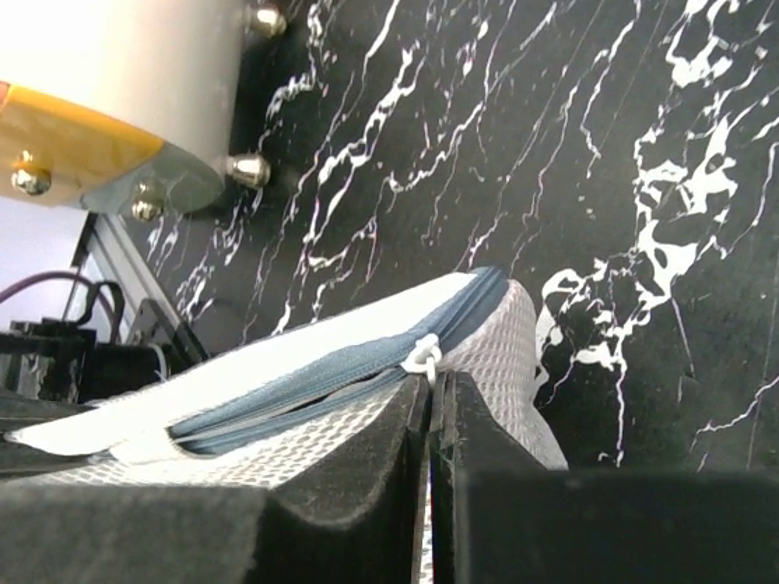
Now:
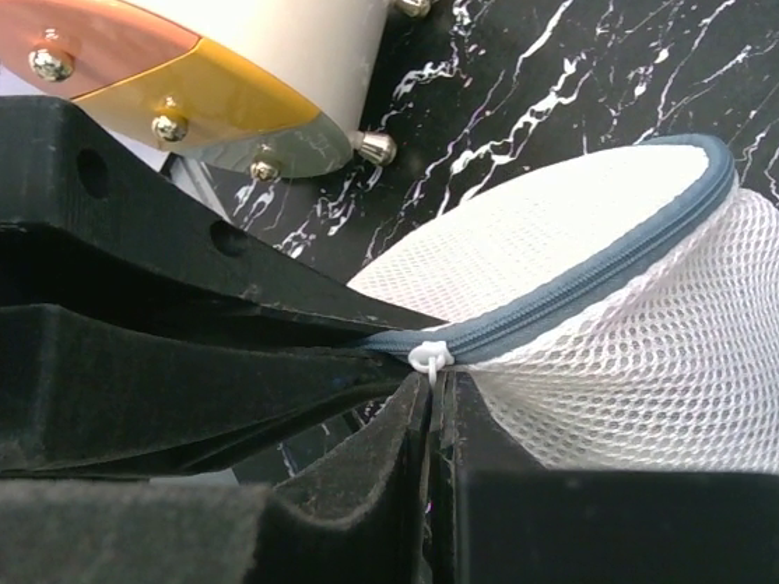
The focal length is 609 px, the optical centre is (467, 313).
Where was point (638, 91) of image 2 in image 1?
[466, 69]
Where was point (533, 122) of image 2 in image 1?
[382, 118]
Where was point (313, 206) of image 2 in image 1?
[211, 238]
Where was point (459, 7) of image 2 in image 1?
[312, 19]
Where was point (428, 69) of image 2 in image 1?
[292, 84]
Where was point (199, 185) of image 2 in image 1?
[119, 237]
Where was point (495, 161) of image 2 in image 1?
[354, 163]
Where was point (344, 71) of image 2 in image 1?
[193, 99]
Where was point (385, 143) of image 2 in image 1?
[257, 164]
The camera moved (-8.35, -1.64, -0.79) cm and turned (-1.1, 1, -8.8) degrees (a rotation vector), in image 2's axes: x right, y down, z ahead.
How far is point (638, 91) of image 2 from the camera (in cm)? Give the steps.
Match in image 1: (466, 69)
Lens distortion: small
With the camera's turn undone = (466, 69) rotated by (1.1, -1, 8.8) degrees = (494, 57)
Parallax in x = 494 - 638 = -144 px
Pixels from centre = 494 - 467 = 27 px
Depth = (focal length * move right - pixels from centre * move ahead) / parallax = (609 * (-8.35) - 27 * (-0.79)) / (-144) = (-5085.15 - (-21.33)) / (-144) = -5063.82 / (-144) = 35.2 cm
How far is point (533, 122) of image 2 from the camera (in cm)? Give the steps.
Match in image 1: (382, 118)
Lens distortion: small
With the camera's turn undone = (382, 118) rotated by (1.1, -1, 8.8) degrees = (403, 93)
Parallax in x = 403 - 533 = -130 px
Pixels from centre = 403 - 467 = -64 px
Depth = (focal length * move right - pixels from centre * move ahead) / parallax = (609 * (-8.35) - (-64) * (-0.79)) / (-130) = (-5085.15 - 50.56) / (-130) = -5135.71 / (-130) = 39.5 cm
